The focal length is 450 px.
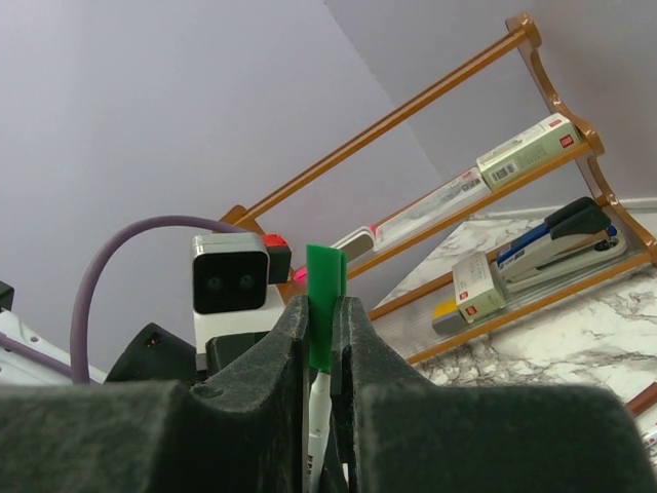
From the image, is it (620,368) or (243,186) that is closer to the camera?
(620,368)

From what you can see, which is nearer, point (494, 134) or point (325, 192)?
point (494, 134)

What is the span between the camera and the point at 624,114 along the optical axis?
54.3 centimetres

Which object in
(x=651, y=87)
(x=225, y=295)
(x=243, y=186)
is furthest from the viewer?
(x=243, y=186)

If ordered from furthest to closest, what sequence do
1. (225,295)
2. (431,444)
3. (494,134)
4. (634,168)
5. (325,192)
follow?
(325,192)
(494,134)
(634,168)
(225,295)
(431,444)

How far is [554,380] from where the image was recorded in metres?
0.44

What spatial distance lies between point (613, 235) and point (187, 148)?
0.65m

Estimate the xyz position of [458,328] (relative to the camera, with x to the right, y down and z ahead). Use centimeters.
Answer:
(17.6, 11.0, 59.5)

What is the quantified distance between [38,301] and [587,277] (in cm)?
77.0

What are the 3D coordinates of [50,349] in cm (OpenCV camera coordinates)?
(-21.7, 8.1, 35.4)

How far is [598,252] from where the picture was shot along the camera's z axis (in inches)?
20.72

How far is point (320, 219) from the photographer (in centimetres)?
85.5

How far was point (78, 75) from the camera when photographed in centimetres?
70.5

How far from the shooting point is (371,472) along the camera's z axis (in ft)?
0.10

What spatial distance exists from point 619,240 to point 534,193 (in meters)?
0.27

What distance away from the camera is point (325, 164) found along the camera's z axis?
0.58 meters

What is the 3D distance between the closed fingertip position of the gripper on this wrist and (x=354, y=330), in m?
0.04

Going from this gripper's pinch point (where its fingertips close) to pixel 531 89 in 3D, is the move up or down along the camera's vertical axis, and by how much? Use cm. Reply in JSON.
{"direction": "up", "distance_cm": 24.5}

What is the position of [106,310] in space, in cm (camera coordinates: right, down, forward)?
(-35.5, 10.3, 72.4)

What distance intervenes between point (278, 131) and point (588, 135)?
1.718ft

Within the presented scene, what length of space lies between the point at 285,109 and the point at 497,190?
0.45 m

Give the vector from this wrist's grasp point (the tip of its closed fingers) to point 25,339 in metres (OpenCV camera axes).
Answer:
(-0.232, 0.052, 0.198)

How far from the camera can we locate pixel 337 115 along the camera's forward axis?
86.5 centimetres

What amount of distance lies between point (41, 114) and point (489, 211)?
790mm

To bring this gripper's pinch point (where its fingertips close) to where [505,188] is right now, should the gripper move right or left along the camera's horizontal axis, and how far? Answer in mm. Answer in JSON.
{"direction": "right", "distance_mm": 206}

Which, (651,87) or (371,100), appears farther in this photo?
(371,100)

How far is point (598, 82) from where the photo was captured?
54.2 cm
